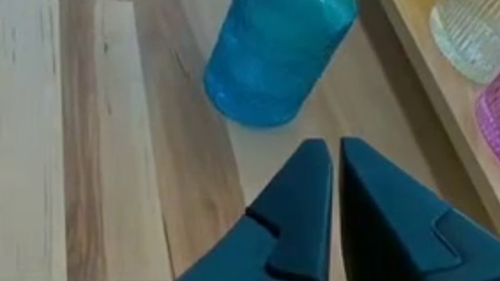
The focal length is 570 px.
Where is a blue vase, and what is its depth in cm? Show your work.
Pixel: (290, 18)
Edge pixels: (231, 7), (334, 49)
Apparent span = √((334 − 231)² + (49 − 7)²) = 111 px
Physical span ≈ 5.6 cm
Depth = focal length × physical span ÷ apparent span = 570 × 5.6 ÷ 111 = 28.8 cm
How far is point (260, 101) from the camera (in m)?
0.305
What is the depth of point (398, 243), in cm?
6.5
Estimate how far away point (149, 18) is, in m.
0.359
